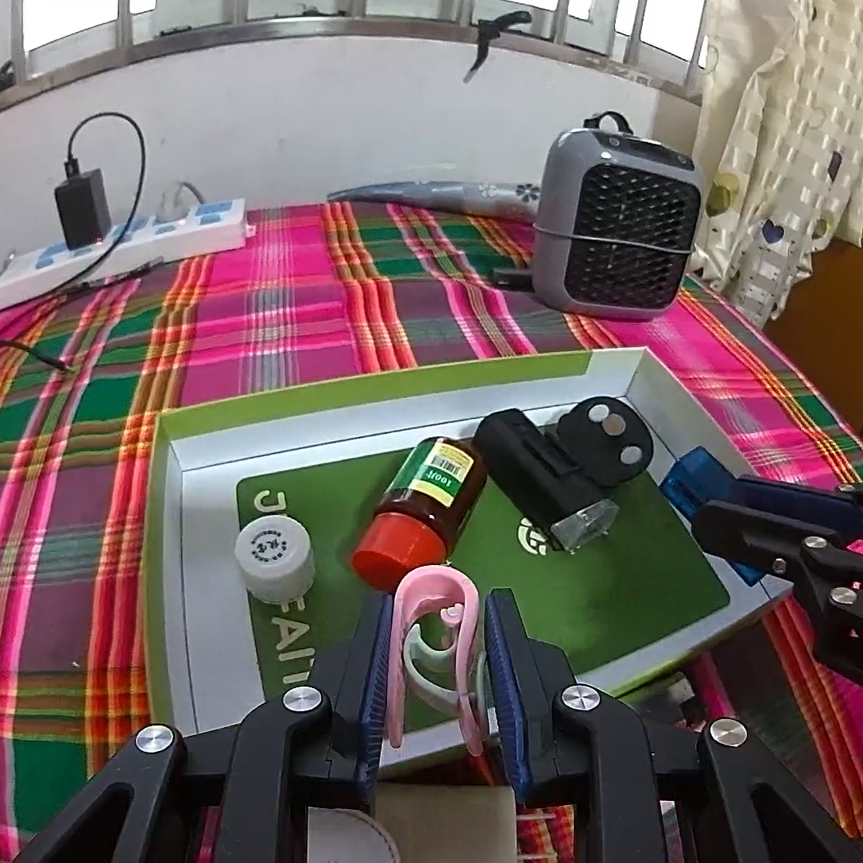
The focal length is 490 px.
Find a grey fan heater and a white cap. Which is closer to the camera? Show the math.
Grey fan heater: pixel (619, 225), depth ≈ 26.4 cm
White cap: pixel (275, 555), depth ≈ 15.7 cm
Depths: 15.7 < 26.4
Closer: white cap
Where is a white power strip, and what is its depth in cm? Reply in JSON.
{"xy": [118, 253], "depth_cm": 31.9}
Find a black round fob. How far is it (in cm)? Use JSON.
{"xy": [607, 435], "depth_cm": 21.3}
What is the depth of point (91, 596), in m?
0.15
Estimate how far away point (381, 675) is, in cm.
9.3
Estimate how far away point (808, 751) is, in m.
0.14
